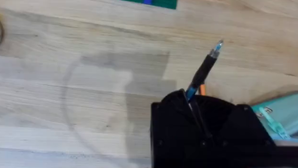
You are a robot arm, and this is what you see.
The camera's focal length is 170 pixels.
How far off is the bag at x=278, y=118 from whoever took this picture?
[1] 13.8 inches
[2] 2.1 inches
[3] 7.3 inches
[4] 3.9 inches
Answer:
1
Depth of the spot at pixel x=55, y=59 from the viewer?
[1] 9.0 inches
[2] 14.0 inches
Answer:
2
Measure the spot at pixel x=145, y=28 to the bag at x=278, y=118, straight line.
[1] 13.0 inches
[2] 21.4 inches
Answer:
1
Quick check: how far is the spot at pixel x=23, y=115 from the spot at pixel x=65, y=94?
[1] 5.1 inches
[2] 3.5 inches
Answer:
2
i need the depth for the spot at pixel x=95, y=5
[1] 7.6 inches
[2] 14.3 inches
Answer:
2
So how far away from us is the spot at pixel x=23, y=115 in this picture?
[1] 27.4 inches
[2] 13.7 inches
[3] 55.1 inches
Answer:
2
